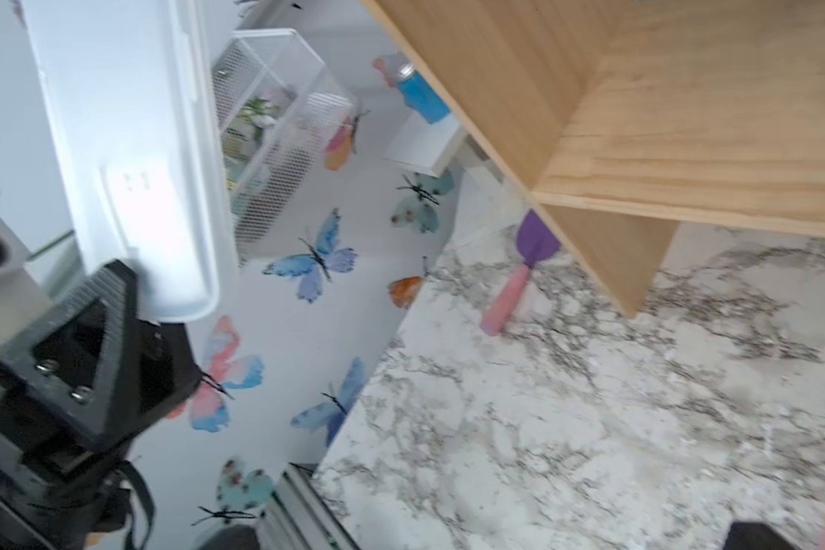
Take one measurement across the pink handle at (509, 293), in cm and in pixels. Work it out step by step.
Physical size ≈ 10.4 cm
Edge pixels: (487, 334), (526, 264)
Apparent size = √((526 - 487)² + (334 - 264)²) = 80 px
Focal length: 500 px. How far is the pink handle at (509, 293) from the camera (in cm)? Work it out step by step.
Depth = focal length × physical size / apparent size = 500 × 10.4 / 80 = 65.0 cm
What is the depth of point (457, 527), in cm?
54.4
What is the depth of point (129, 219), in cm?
22.9
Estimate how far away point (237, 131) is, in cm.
59.1
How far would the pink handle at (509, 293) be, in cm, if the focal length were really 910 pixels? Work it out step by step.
Depth = focal length × physical size / apparent size = 910 × 10.4 / 80 = 118.3 cm
